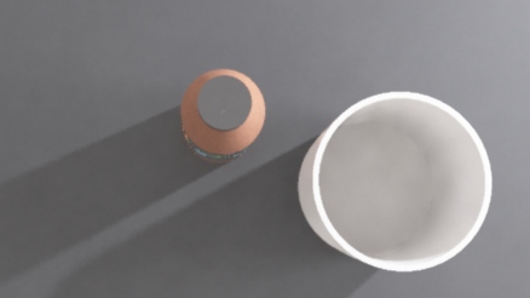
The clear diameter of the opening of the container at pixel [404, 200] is 95 mm.
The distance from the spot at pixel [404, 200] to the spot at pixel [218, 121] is 199 mm.
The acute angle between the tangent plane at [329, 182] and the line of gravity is 90 deg.
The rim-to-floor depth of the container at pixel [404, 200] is 117 mm.
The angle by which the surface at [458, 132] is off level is 89 deg.
